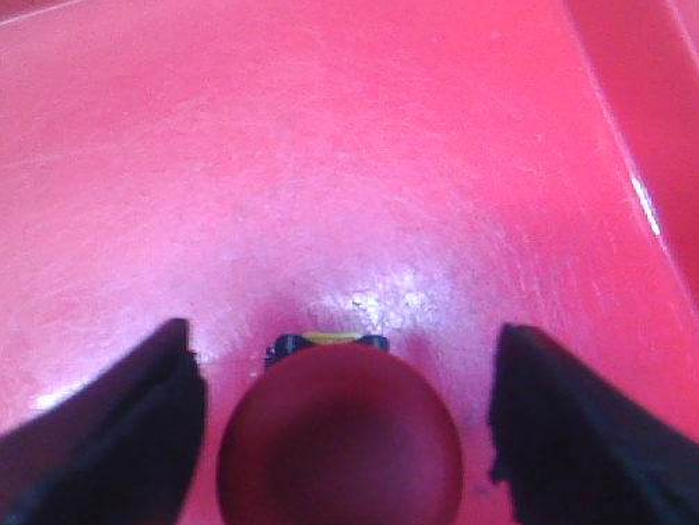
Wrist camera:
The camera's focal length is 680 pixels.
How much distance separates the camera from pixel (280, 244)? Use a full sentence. The range from the camera to pixel (280, 244) is 18.4cm.
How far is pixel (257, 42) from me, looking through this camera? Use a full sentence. Along the camera's viewing axis, pixel (257, 42) is 19.0cm out.
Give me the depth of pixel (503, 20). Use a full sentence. As far as I can tell, pixel (503, 20) is 19.6cm from the camera.
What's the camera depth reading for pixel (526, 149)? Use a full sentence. Pixel (526, 149) appears at a camera distance of 19.2cm.
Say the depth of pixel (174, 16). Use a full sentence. Seen from the camera, pixel (174, 16) lies at a depth of 18.9cm.
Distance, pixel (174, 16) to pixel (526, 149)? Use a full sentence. As the crow flies, pixel (174, 16) to pixel (526, 149) is 10.6cm.
